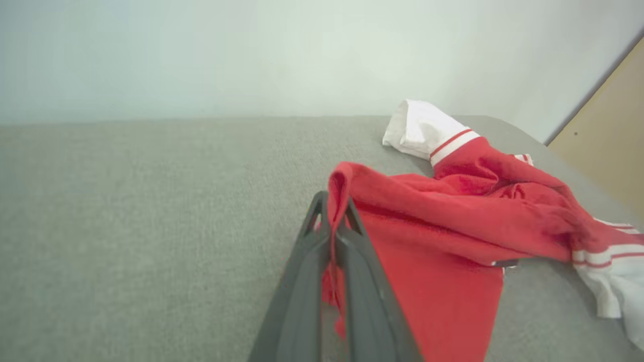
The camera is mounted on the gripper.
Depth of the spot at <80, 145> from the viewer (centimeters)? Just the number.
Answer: 18.9
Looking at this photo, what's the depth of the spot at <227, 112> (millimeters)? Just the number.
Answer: 472
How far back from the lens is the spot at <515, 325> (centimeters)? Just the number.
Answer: 17.6
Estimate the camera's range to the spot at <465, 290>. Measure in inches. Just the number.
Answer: 6.9
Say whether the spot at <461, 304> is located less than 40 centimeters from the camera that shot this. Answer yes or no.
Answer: yes
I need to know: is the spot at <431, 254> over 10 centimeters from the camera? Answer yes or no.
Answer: yes
